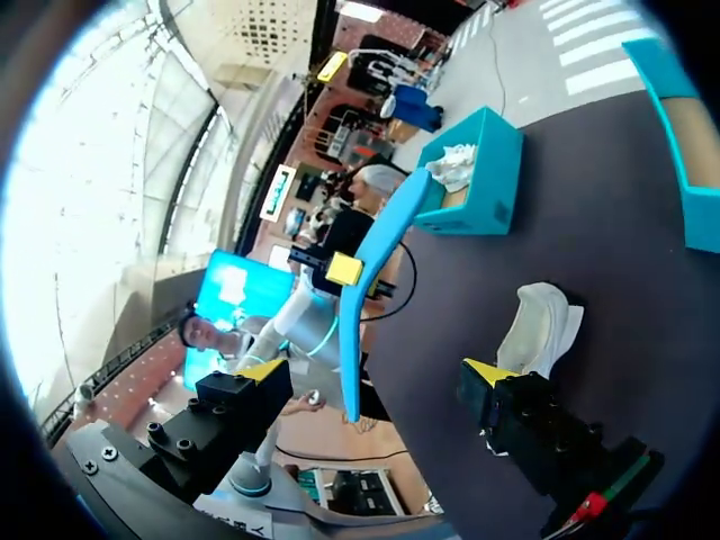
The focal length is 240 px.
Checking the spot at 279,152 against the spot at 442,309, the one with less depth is the spot at 442,309.
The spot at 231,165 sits 490.4 centimeters from the camera.
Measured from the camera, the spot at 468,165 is 56.8 centimeters away.
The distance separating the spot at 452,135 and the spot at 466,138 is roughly 4.4 centimeters.
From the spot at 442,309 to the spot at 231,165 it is 657.3 centimeters.
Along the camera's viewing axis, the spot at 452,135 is 59.6 centimeters out.
